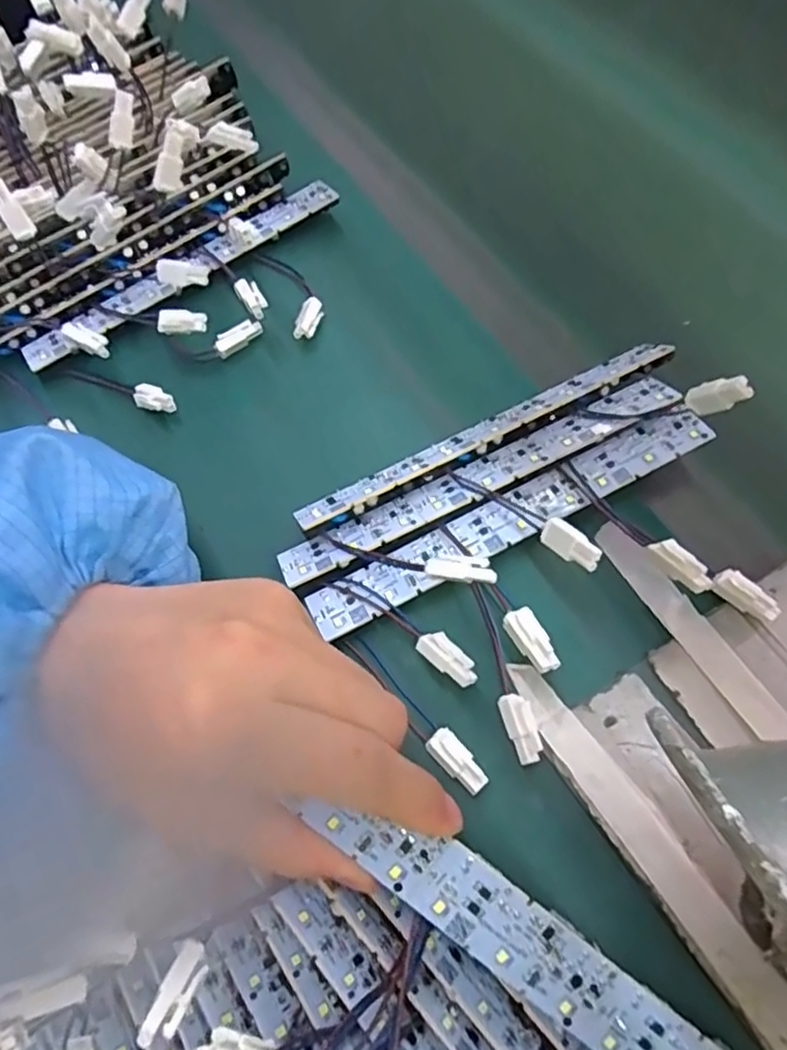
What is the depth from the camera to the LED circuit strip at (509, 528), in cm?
29.5
